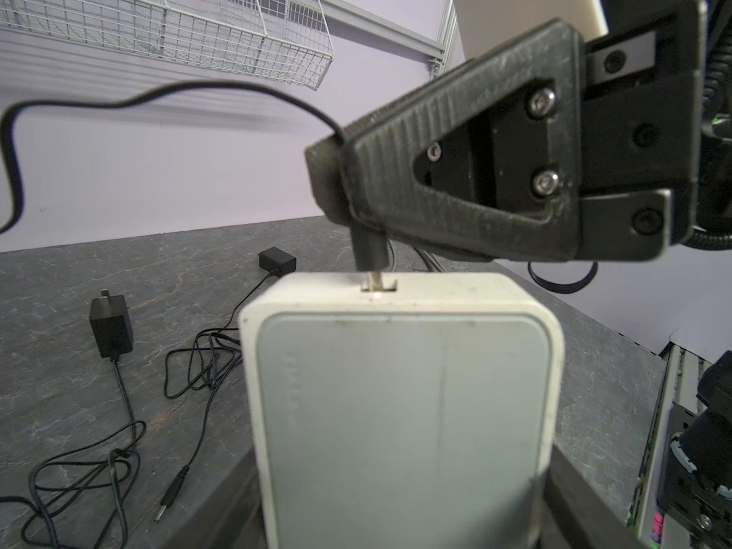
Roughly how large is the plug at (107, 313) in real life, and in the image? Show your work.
Real size ≈ 6.7 cm
Endpoints: (102, 290), (118, 356)
Apparent size = √((118 - 102)² + (356 - 290)²) = 68 px
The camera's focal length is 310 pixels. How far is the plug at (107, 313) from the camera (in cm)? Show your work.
Depth = focal length × real size / apparent size = 310 × 6.7 / 68 = 30.5 cm
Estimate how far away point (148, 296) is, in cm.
41.0
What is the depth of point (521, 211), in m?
0.099
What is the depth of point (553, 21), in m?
0.085
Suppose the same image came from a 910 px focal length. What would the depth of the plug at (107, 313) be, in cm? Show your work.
Depth = focal length × real size / apparent size = 910 × 6.7 / 68 = 89.7 cm
